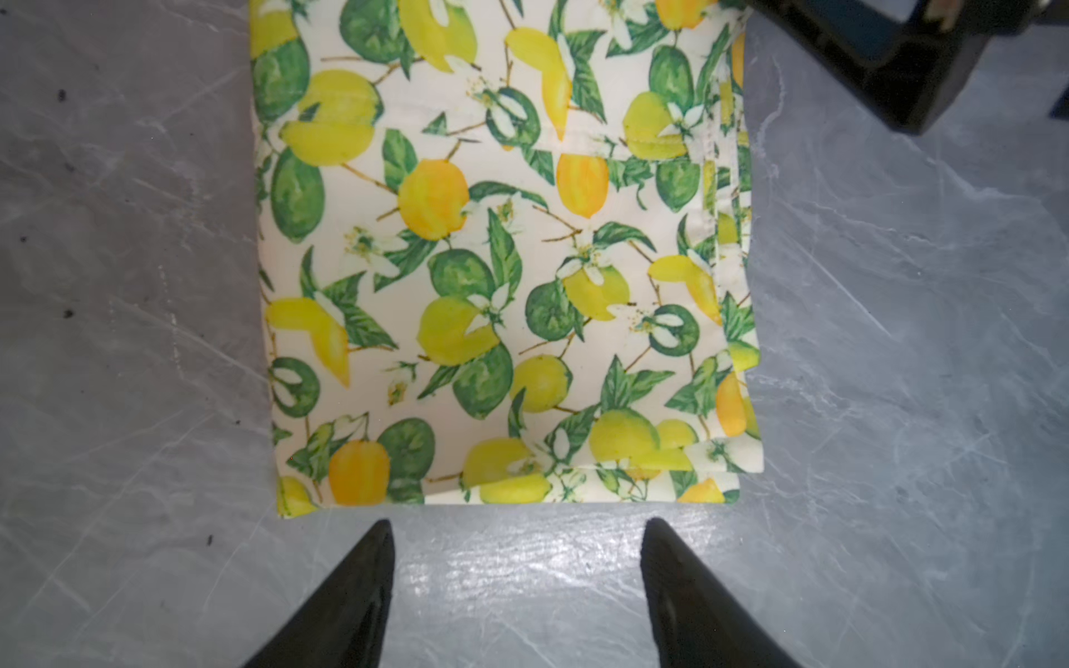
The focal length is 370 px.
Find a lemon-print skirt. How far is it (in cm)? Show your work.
Location: (503, 156)
Edges: (260, 258), (748, 243)
Apparent span = √((748 - 260)² + (258 - 243)²) = 488 px
Actual span ≈ 18.2 cm
Depth = focal length · actual span / apparent span = 370 · 18.2 / 488 = 13.8 cm
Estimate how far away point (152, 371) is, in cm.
14.0
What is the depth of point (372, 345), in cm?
12.2
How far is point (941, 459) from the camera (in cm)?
18.0
